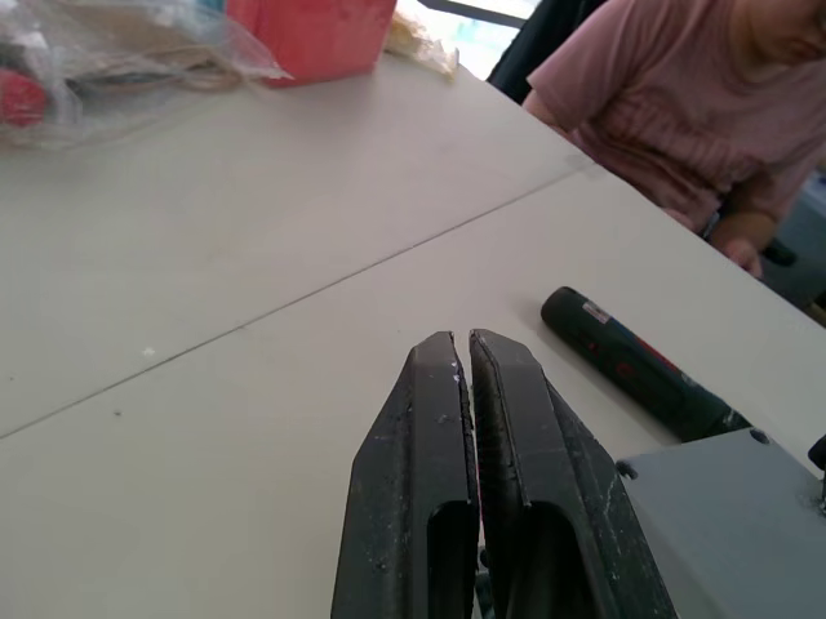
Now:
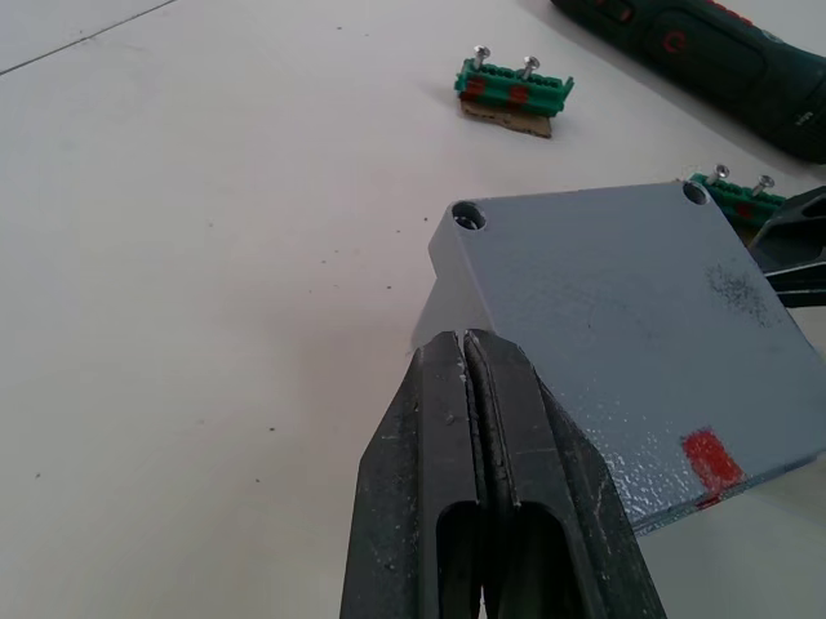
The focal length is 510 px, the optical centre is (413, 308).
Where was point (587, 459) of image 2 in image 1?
on the gripper
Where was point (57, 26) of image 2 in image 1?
[223, 317]
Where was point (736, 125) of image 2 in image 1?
[666, 431]
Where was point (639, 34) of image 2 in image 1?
[601, 359]
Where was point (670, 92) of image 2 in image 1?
[621, 398]
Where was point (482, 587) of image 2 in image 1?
on the gripper
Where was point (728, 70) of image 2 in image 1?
[660, 397]
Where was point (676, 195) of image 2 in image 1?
hidden
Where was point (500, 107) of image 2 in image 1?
hidden
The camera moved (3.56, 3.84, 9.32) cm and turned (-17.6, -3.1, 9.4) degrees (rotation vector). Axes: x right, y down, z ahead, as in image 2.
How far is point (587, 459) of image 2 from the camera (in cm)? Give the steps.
Same point in image 1: it moves with the camera, so can't triangulate
Depth by eye: about 6.5 cm
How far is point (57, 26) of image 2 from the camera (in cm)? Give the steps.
Same point in image 1: (223, 317)
Lens distortion: small
Without the rotation = (223, 317) rotated by (17.6, 3.1, -9.4) degrees = (239, 188)
Shift in x = 239 - 57 = 182 px
Pixels from centre = 239 - 413 = -174 px
Depth = (focal length * move right - pixels from centre * move ahead) / shift = (510 * 3.56 - (-174) * 9.32) / 182 = (1815.6 - (-1621.68)) / 182 = 3437.28 / 182 = 18.9 cm
